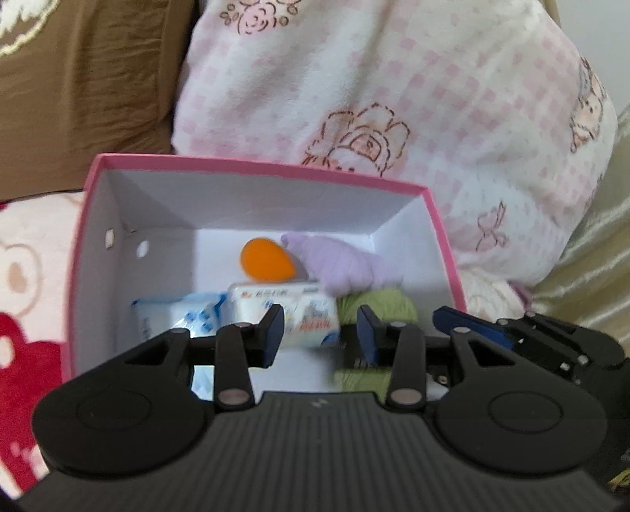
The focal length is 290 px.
**Question:** Estimate the true distance between the spot at (278, 131) and the spot at (336, 287). Give it in cm.
**Answer:** 15.2 cm.

**Question:** does the spot at (556, 304) sit closer to the lens than the spot at (432, 81) does
**Answer:** No.

**Question:** What's the depth of the spot at (113, 337) in this frame? Give it in cm.
**Answer:** 19.0 cm.

**Question:** What's the z-distance of the spot at (336, 287) from the camera? Give it in cm.
**Answer:** 23.7 cm.

**Question:** How far is the spot at (414, 294) from where the picture was taken? Give it in cm.
**Answer:** 28.2 cm.

**Question:** What's the range from the camera to the spot at (278, 131)? Give it in cm.
**Answer:** 26.1 cm.

